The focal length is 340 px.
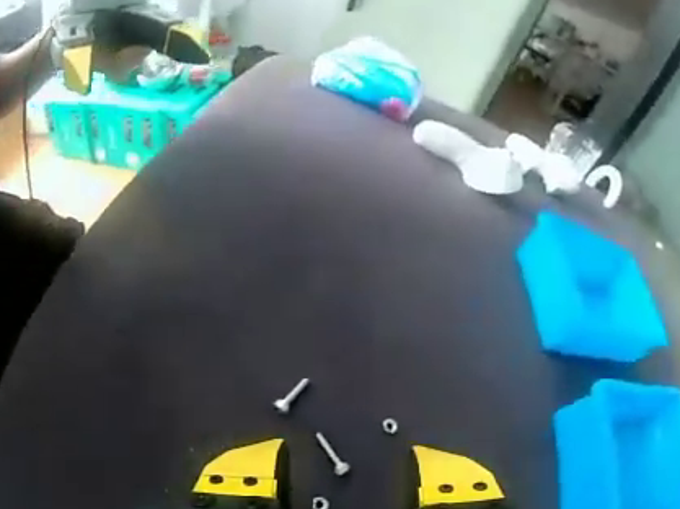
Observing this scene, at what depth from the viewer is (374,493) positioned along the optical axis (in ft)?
0.484

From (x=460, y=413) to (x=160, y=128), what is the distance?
1.316 metres

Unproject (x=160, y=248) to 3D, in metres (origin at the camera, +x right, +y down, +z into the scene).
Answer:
(-0.120, -0.006, 0.210)

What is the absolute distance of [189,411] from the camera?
0.501 feet

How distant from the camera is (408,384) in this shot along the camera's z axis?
19.4 cm

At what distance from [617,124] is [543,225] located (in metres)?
0.523

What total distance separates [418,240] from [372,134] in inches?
6.28

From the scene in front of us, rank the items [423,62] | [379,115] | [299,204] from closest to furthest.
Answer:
[299,204] → [379,115] → [423,62]

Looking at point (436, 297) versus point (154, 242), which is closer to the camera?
point (154, 242)

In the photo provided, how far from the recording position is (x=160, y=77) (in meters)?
1.106

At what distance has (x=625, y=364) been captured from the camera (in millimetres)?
255

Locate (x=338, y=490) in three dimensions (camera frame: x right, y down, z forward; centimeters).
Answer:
(-0.2, 11.8, 14.5)

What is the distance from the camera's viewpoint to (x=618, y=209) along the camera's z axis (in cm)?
52.1

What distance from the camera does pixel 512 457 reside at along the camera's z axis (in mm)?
174

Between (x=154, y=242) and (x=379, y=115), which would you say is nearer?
(x=154, y=242)

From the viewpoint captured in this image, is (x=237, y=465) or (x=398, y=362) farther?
(x=398, y=362)

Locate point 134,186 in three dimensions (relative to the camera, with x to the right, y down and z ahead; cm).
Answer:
(-16.5, -5.8, 24.0)

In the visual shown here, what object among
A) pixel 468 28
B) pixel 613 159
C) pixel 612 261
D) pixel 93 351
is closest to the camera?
pixel 93 351

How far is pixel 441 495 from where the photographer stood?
7.0 cm

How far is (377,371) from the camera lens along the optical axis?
0.196 meters

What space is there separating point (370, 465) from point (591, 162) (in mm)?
546

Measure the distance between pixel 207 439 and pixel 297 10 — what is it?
1761 millimetres

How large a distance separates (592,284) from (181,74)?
1.495 meters
